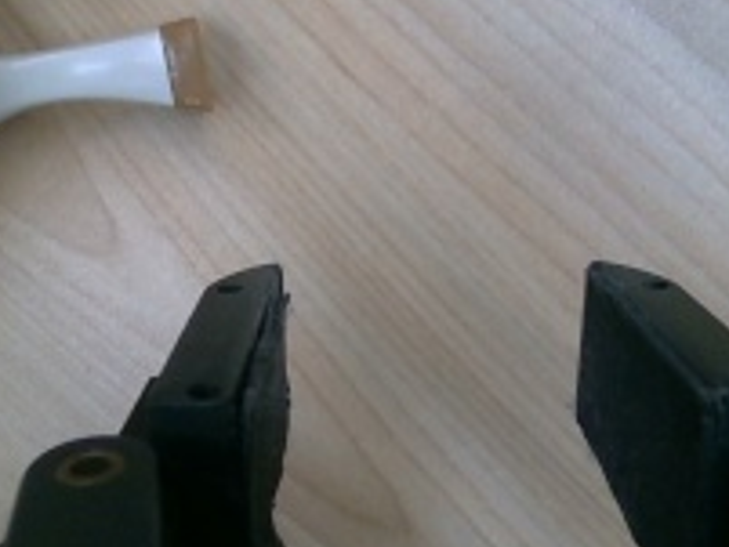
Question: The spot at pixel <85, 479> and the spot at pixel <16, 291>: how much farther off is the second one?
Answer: 87mm

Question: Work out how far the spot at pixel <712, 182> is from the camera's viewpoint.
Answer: 155mm

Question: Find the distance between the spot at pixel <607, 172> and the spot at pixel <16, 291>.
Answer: 118mm

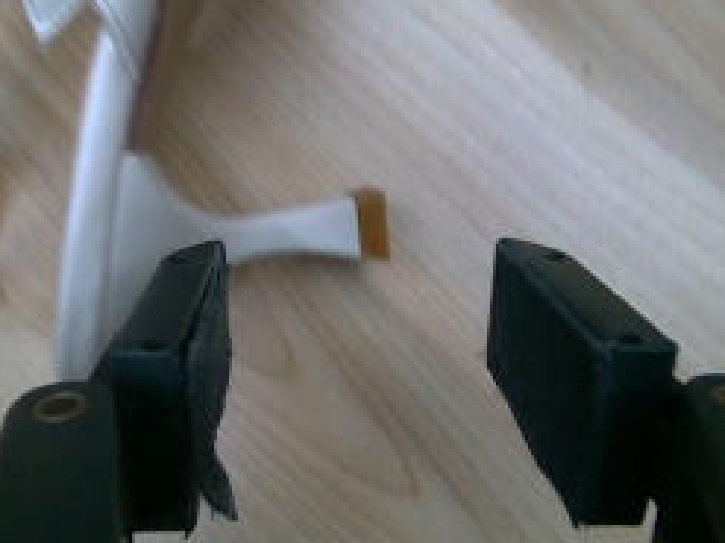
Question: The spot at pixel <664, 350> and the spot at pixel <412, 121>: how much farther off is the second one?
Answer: 86mm

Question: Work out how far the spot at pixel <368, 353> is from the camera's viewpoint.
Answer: 154mm

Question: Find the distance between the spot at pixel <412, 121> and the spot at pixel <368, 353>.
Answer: 58mm

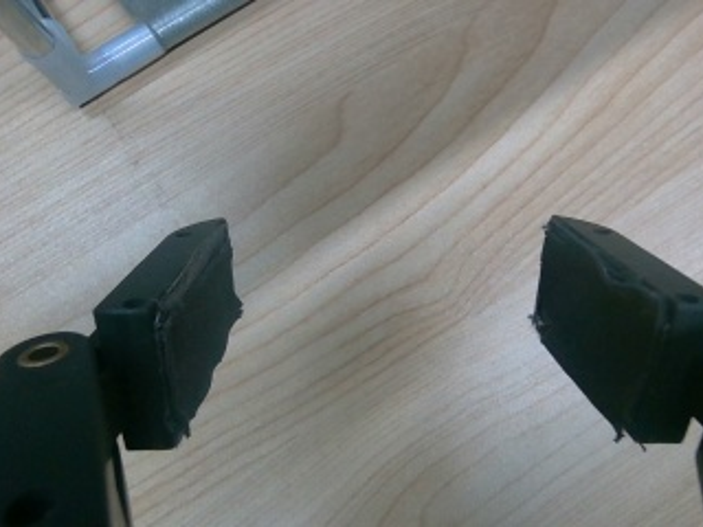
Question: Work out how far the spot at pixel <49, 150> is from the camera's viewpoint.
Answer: 161mm

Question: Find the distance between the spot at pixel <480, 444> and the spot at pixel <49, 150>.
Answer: 171mm

